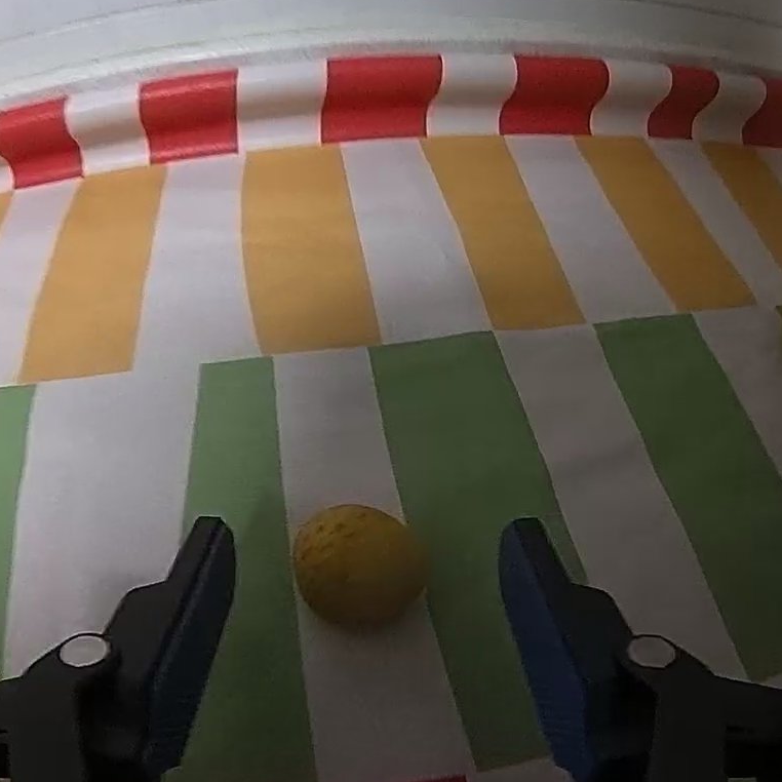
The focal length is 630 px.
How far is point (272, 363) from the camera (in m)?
0.176
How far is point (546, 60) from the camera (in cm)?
22.6
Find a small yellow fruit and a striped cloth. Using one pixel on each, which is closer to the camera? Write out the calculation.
Small yellow fruit: pixel (359, 564), depth ~ 11.9 cm
Striped cloth: pixel (451, 334), depth ~ 18.3 cm
Depths: 11.9 < 18.3
Answer: small yellow fruit
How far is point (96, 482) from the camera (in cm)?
15.1
